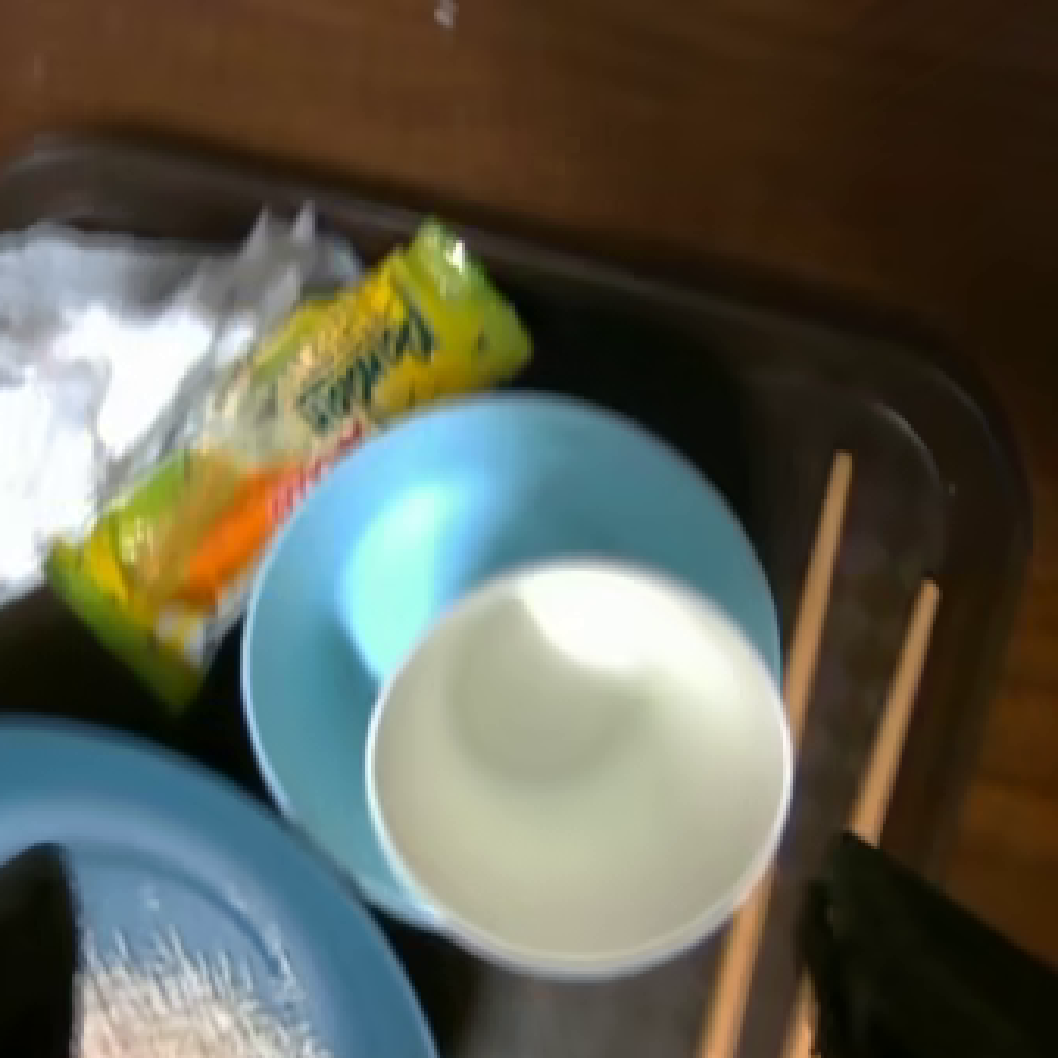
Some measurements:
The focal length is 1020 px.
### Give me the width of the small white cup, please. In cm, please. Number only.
7.8

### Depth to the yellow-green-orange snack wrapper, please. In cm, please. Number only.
26.2

